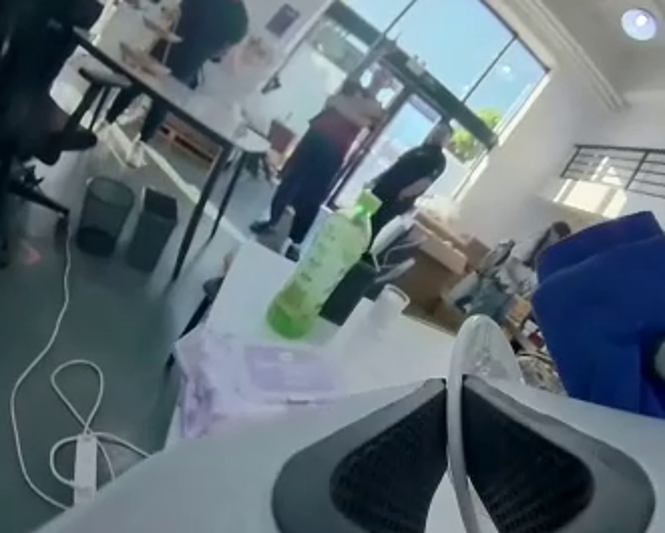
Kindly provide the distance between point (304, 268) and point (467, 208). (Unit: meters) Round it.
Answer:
4.7
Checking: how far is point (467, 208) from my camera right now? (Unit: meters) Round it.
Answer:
4.4
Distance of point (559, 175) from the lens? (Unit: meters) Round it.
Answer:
4.1
